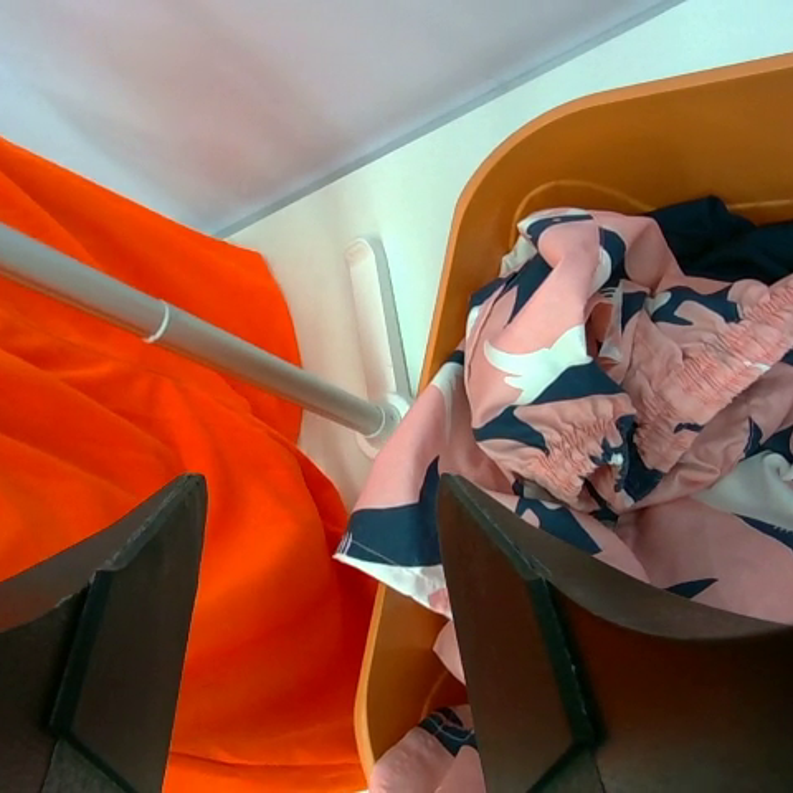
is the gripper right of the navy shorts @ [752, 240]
No
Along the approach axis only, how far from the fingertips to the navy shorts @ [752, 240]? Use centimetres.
20.8 centimetres
